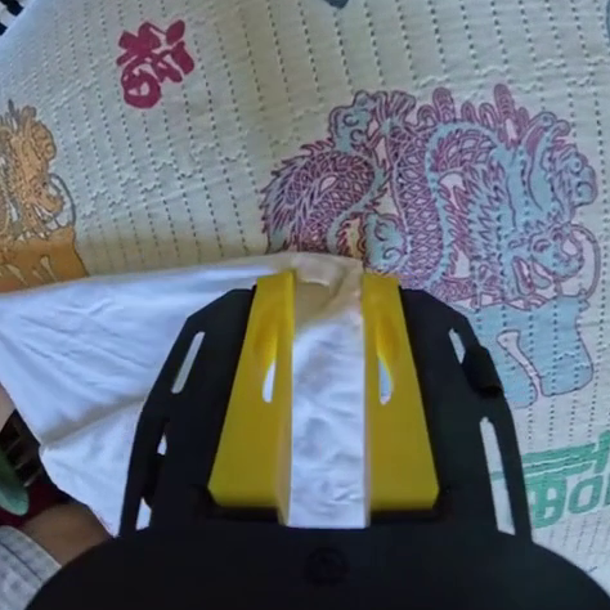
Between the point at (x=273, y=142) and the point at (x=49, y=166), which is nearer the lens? The point at (x=273, y=142).
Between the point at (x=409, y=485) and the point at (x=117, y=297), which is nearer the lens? The point at (x=409, y=485).
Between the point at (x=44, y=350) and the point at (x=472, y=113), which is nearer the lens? The point at (x=472, y=113).
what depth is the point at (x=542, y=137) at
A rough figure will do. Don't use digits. One hundred twelve millimetres.
